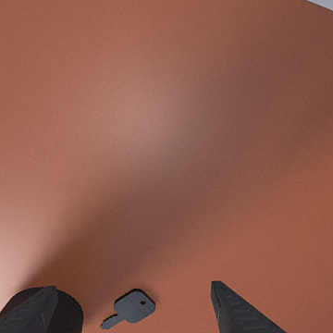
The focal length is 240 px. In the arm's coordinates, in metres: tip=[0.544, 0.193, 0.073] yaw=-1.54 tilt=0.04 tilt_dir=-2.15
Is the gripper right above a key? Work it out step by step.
Key: at (130, 308)
Going straight down, the gripper lands at: (136, 241)
Error right in the picture: about -0.007 m
Error up in the picture: about -0.056 m
Picture right, in the arm's axes = (cos(yaw), sin(yaw)) = (cos(-1.54), sin(-1.54)) = (0.031, -1.000)
Picture up, in the arm's axes = (-sin(yaw), cos(yaw)) = (1.000, 0.031)
Move = error right * picture right + error up * picture up = -0.007 * (0.031, -1.000) + (-0.056) * (1.000, 0.031) = (-0.056, 0.005) m
Target = tip + move = (0.544, 0.193) + (-0.056, 0.005) = (0.488, 0.198) m
Distance to move = sqrt((-0.056)^2 + 0.005^2) = 0.056 m
Lined up (within 0.02 m)? 0.056 >= 0.02, so no
